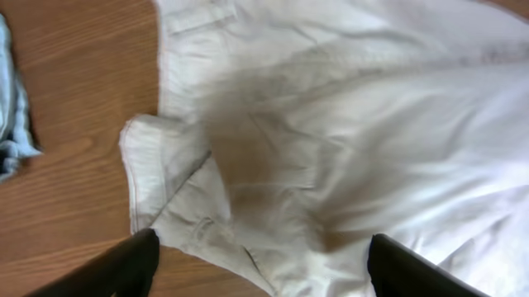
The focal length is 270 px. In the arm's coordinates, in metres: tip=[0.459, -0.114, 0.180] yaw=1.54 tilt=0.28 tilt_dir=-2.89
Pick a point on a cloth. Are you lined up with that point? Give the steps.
Cloth: pixel (351, 99)
Where the gripper would land: (279, 148)
Error right in the picture ≈ 0.069 m
Error up in the picture ≈ 0.050 m
Picture right, in the arm's axes = (cos(yaw), sin(yaw)) = (cos(1.54), sin(1.54)) = (0.031, 1.000)
Picture up, in the arm's axes = (-sin(yaw), cos(yaw)) = (-1.000, 0.031)
Move = error right · picture right + error up · picture up = 0.069 · (0.031, 1.000) + 0.050 · (-1.000, 0.031) = (-0.048, 0.071) m
Goal = tip + move = (0.459, -0.114) + (-0.048, 0.071) = (0.411, -0.043) m
Distance to move = √((-0.048)² + 0.071²) = 0.086 m
Lined up (within 0.02 m)? 0.086 ≥ 0.02, so no
